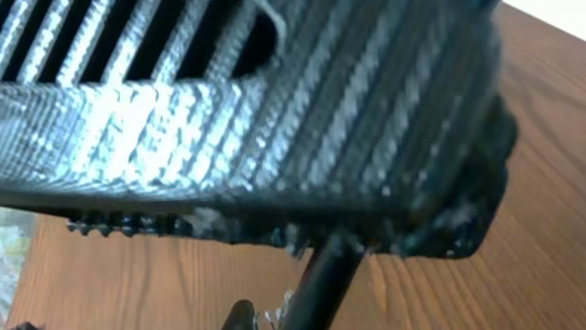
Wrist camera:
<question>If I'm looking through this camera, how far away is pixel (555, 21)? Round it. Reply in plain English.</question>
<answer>Pixel (555, 21) lies at roughly 63 cm from the camera.</answer>
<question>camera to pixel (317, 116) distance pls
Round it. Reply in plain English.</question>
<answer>In camera coordinates, pixel (317, 116) has a depth of 4 cm.</answer>
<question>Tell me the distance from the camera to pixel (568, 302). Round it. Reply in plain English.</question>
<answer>By my estimate, pixel (568, 302) is 37 cm from the camera.</answer>
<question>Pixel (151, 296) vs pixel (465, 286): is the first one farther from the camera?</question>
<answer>Yep</answer>
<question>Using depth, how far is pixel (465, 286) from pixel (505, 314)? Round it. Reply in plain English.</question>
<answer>Going straight from pixel (465, 286) to pixel (505, 314) covers 4 cm.</answer>
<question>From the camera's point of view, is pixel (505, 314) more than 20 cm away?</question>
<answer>Yep</answer>
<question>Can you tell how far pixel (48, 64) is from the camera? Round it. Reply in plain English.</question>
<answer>From the viewpoint of this photo, pixel (48, 64) is 5 cm away.</answer>
